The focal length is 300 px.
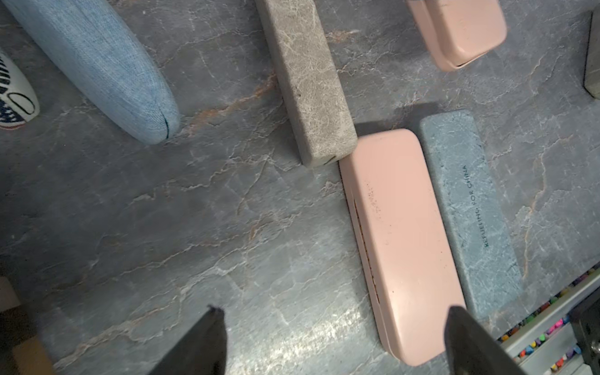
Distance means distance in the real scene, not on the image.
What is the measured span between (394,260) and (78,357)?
202 millimetres

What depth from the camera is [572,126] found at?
0.36 metres

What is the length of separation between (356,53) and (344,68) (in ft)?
0.07

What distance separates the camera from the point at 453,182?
0.25 m

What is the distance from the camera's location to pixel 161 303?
212mm

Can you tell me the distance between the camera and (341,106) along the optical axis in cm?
19.1

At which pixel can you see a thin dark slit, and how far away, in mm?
(463, 61), 212 mm

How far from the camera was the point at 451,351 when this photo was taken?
82mm

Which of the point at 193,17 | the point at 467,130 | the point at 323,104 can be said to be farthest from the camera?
the point at 467,130

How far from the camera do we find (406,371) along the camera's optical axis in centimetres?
25.5

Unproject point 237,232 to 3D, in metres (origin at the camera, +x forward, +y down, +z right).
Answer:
(0.229, 0.029, -0.043)

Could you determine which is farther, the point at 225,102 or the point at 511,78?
the point at 511,78

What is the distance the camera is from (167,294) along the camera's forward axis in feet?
0.70

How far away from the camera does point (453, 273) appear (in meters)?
0.24

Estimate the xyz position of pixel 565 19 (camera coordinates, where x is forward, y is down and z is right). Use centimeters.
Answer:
(38.3, -22.5, 38.1)

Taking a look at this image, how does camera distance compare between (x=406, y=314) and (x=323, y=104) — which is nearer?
(x=323, y=104)

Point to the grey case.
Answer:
[300,38]

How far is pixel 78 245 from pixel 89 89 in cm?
8.8

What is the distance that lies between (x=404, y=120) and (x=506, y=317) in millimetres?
202
